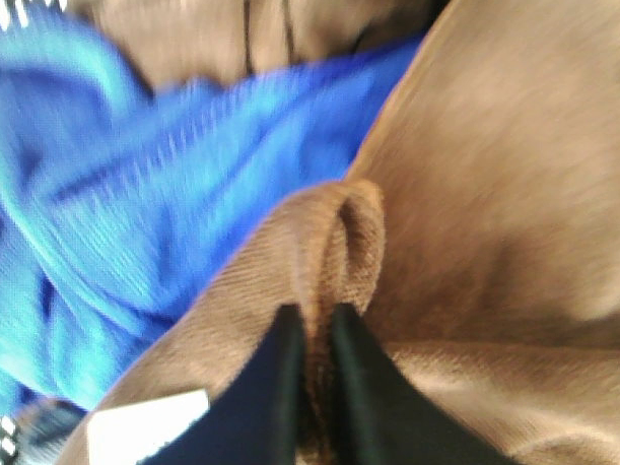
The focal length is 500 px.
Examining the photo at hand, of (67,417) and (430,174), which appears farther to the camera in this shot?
(67,417)

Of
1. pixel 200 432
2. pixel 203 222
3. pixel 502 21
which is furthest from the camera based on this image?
pixel 203 222

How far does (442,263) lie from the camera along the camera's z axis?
0.147 meters

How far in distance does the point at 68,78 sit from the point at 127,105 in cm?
1.8

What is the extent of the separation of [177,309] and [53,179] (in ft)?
0.160

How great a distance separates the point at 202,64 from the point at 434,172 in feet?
0.255

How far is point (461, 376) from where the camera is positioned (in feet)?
0.442

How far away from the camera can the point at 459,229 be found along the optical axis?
0.480ft

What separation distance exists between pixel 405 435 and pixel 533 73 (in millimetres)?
103

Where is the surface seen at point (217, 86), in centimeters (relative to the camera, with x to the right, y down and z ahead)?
(-2.9, -4.6, 15.6)

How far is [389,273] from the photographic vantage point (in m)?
0.147

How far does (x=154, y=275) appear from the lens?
5.59 inches

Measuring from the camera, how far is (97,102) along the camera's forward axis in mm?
151

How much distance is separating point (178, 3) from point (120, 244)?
6.9 centimetres

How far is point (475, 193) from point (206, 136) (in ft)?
0.261

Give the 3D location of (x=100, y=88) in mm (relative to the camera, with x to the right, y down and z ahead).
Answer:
(-63, -43, 151)

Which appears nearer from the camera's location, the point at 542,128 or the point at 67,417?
the point at 542,128

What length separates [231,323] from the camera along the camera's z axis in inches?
4.48

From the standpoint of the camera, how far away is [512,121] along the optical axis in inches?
5.37

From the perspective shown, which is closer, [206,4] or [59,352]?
[206,4]

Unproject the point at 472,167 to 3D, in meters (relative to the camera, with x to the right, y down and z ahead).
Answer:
(0.046, -0.019, 0.142)

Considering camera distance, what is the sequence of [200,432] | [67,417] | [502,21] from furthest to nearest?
[67,417] → [502,21] → [200,432]

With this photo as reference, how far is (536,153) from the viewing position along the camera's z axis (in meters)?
0.137
